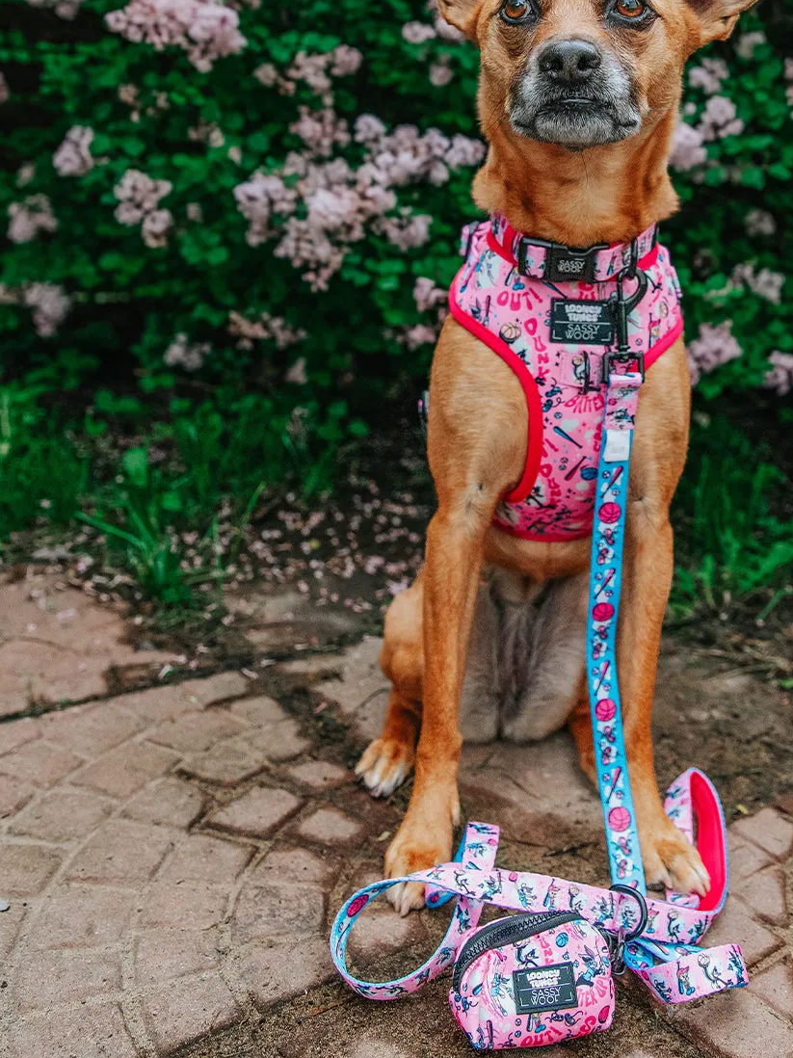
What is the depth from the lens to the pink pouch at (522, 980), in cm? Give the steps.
Opposite edges: (449, 992), (615, 992)
Real size parallel to the image plane ≈ 9.4 cm
Size in the image = 615 - 449 = 166 px
Focal length ≈ 1220 px
Distance = focal length × real size / size in the image = 1220 × 9.4 / 166 = 69.1 cm
